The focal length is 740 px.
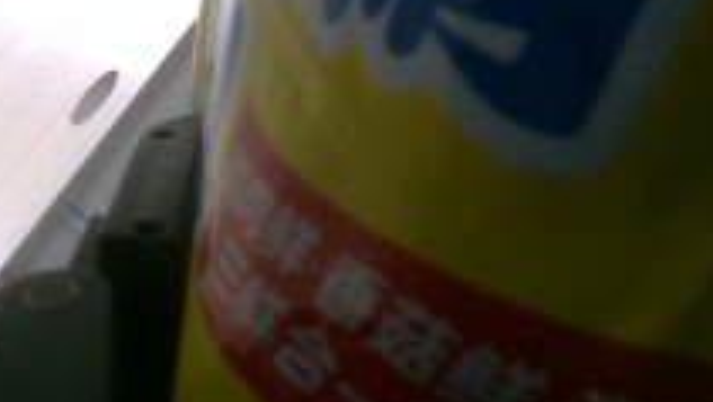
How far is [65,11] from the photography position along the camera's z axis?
31.3cm

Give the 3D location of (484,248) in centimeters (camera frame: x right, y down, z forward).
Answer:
(0.9, 0.3, 5.4)

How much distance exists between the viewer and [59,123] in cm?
37.7

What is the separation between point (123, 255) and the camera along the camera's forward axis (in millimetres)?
85

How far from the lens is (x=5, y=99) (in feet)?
1.037

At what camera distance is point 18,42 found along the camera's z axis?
29.6cm

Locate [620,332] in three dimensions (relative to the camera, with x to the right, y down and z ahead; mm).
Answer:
(17, 9, 53)

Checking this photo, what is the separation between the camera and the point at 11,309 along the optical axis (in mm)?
73

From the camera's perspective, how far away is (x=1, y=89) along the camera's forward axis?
307mm

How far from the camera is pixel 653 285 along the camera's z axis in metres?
0.052

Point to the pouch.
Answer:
(593, 143)
